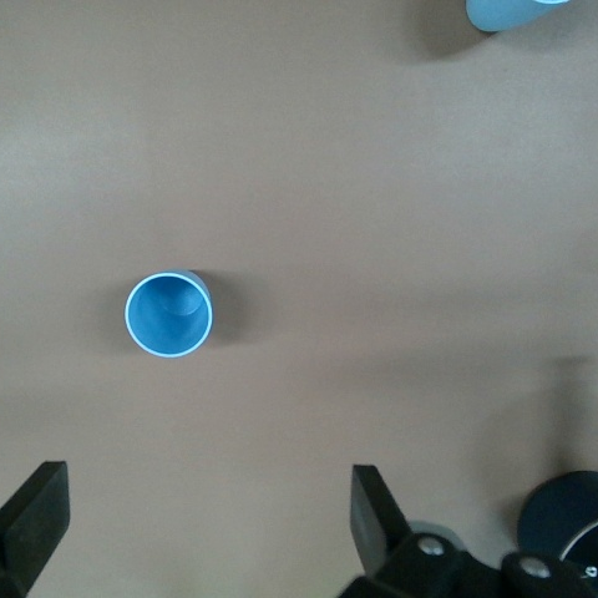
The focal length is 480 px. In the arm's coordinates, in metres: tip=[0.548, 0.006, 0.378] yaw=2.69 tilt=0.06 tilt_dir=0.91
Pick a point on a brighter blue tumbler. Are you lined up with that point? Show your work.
Brighter blue tumbler: at (170, 305)
Where the gripper would land: (236, 296)
Error right in the picture: about -0.073 m
Error up in the picture: about -0.009 m
Picture right, in the arm's axes = (cos(yaw), sin(yaw)) = (cos(2.69), sin(2.69)) = (-0.900, 0.436)
Picture up, in the arm's axes = (-sin(yaw), cos(yaw)) = (-0.436, -0.900)
Move = error right * picture right + error up * picture up = -0.073 * (-0.900, 0.436) + (-0.009) * (-0.436, -0.900) = (0.070, -0.024) m
Target = tip + move = (0.548, 0.006) + (0.070, -0.024) = (0.618, -0.018) m
Length of the move = sqrt(0.070^2 + (-0.024)^2) = 0.074 m
Lined up (within 0.02 m)? 0.074 >= 0.02, so no
